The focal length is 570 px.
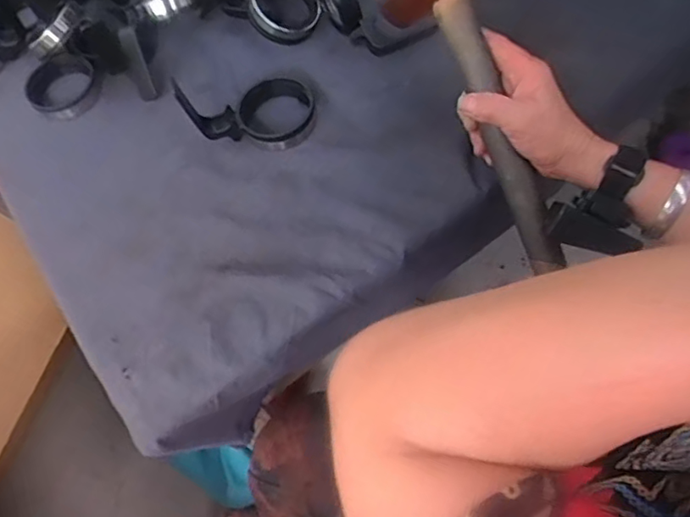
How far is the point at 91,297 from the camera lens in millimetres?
480

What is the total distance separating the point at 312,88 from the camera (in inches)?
21.49

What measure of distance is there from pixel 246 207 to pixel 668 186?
1.125 feet

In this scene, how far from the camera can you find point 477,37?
1.469 feet

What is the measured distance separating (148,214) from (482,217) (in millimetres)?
301

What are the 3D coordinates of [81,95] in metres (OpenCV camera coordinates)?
(-0.268, -0.166, 0.578)

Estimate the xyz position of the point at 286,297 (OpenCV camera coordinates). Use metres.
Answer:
(-0.048, 0.031, 0.460)

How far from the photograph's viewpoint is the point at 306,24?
559 mm

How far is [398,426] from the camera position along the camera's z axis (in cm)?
20.3

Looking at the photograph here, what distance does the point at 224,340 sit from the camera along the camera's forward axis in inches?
17.74

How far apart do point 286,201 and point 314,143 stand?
63mm

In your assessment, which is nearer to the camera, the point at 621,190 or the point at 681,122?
the point at 621,190

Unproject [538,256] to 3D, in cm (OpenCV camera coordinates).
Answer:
(16.3, -0.2, 48.0)

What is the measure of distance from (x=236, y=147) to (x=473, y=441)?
0.402 metres

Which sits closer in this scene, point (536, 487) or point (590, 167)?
point (536, 487)

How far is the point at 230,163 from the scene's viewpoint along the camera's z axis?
524 millimetres

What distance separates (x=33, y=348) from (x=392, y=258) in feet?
1.862

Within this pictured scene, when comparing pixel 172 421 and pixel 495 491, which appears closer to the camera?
pixel 495 491

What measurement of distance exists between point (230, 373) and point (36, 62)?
40.4cm

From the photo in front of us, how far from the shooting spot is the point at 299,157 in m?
0.518

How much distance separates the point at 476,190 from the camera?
0.483 metres

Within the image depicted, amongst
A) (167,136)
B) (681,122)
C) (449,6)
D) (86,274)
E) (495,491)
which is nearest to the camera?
(495,491)

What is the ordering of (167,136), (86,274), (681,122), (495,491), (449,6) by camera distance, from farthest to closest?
1. (681,122)
2. (167,136)
3. (86,274)
4. (449,6)
5. (495,491)
